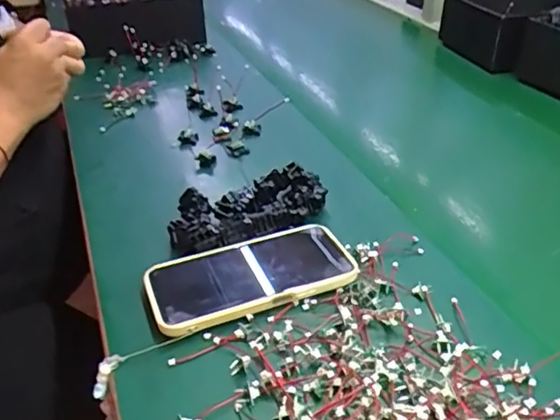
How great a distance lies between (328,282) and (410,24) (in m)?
0.998

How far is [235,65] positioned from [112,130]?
0.372 meters

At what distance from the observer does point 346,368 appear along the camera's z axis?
0.391m

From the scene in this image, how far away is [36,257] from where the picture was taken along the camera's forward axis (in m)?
0.638

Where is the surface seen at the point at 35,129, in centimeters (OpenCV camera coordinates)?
(-26.3, -8.6, 61.6)

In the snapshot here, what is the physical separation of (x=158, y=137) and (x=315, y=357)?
40.0cm

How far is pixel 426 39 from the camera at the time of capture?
4.187 feet

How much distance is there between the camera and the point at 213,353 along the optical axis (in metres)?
0.419

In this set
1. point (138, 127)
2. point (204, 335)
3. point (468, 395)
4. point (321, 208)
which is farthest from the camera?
point (138, 127)

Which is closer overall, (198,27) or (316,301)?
(316,301)

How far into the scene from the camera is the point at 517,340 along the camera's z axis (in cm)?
44.3

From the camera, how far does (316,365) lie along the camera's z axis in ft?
1.322

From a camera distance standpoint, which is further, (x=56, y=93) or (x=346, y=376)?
(x=56, y=93)

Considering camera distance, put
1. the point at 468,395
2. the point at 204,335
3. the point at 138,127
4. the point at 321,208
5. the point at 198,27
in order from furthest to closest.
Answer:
the point at 198,27 > the point at 138,127 > the point at 321,208 > the point at 204,335 > the point at 468,395

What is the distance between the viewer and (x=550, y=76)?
87.4 cm

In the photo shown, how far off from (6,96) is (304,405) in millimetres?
437

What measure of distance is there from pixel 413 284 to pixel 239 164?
306 mm

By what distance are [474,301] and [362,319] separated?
0.098m

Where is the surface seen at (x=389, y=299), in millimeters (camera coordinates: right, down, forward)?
(88, 72, 460)

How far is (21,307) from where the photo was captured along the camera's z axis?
0.637m

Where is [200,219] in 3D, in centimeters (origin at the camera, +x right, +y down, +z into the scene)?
(-7.3, 0.9, 52.6)

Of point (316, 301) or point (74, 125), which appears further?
point (74, 125)

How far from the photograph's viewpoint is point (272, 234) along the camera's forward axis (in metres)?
0.517
